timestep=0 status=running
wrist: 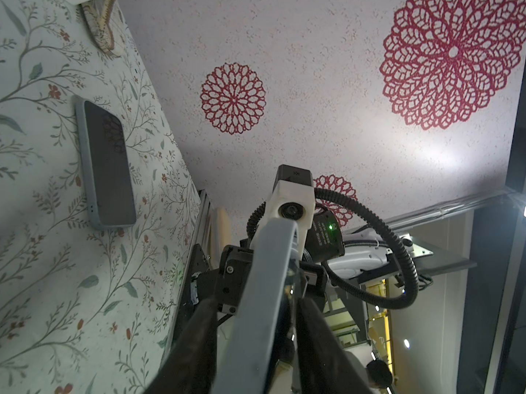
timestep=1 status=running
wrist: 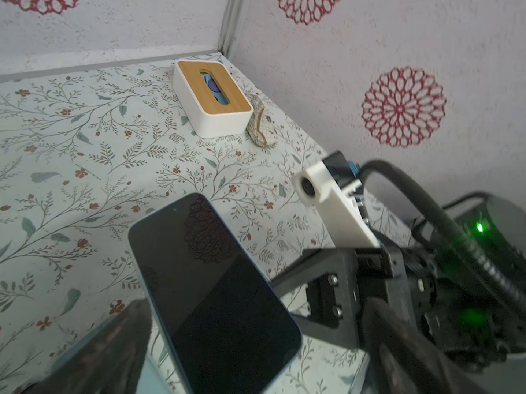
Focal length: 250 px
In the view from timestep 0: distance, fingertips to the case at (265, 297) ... 0.020 metres
